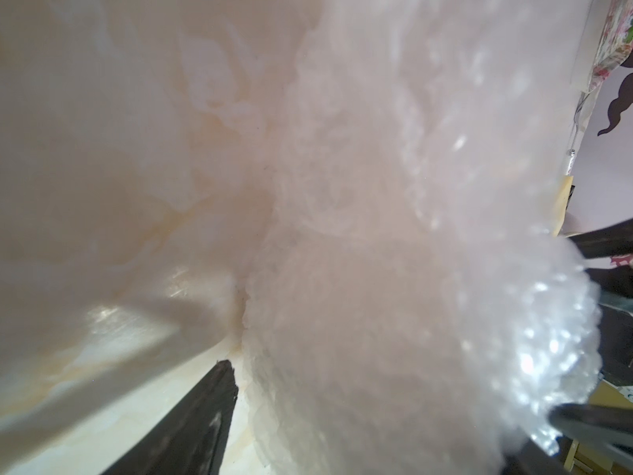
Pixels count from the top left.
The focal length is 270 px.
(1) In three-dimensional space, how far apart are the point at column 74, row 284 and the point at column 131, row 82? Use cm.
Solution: The distance is about 5.0cm.
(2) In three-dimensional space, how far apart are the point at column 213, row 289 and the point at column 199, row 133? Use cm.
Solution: The distance is about 5.0cm.
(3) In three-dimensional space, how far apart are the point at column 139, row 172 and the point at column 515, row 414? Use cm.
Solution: The distance is about 11.0cm.
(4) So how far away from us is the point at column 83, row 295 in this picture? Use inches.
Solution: About 2.9in from the camera.
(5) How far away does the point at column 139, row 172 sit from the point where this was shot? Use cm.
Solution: Maybe 7.2cm.
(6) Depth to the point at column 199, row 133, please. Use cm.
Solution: 7.7cm or so.
